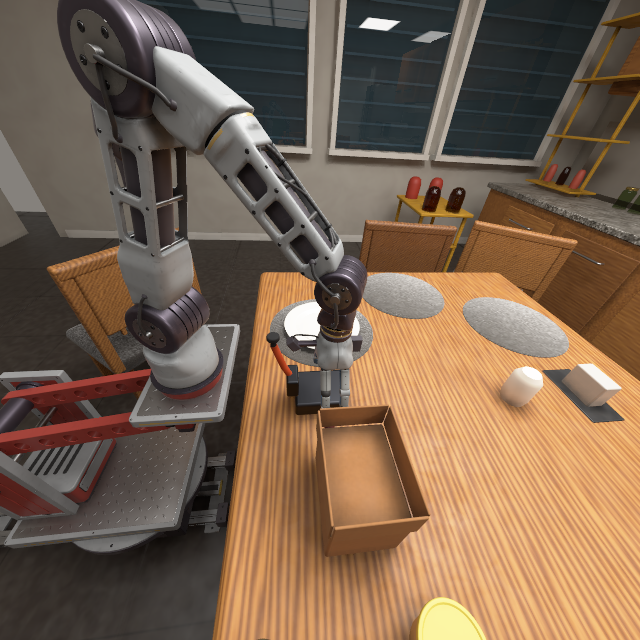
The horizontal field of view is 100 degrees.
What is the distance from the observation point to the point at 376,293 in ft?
3.69

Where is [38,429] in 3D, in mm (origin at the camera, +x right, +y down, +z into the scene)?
(-726, 282, 684)

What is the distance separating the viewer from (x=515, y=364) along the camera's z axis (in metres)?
0.85

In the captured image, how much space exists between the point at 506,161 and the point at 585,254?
69.17 inches

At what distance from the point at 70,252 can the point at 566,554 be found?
4.12 m

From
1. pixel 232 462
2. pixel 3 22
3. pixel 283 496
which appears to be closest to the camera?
pixel 283 496

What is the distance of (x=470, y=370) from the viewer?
81.6cm

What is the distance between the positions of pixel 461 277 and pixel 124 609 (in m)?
1.85

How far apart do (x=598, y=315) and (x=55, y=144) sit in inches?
195.63

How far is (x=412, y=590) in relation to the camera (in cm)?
42.9

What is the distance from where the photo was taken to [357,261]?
42.4 centimetres

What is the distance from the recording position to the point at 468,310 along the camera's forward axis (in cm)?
106.6

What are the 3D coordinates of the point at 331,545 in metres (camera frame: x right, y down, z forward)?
(0.018, 0.344, 0.405)

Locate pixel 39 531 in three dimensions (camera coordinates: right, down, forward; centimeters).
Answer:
(-88.1, 66.4, 83.3)

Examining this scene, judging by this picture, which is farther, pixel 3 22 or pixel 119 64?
pixel 3 22

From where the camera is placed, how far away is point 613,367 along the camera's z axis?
0.86 m

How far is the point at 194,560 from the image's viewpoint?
100.9cm

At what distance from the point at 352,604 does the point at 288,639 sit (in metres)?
0.10

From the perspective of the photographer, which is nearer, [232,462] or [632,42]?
[232,462]

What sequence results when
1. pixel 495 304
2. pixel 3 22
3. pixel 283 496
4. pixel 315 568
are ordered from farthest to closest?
pixel 3 22 → pixel 495 304 → pixel 283 496 → pixel 315 568

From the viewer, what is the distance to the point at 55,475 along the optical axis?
33.55 inches

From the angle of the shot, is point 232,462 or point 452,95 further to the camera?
point 452,95

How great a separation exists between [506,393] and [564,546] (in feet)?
1.06
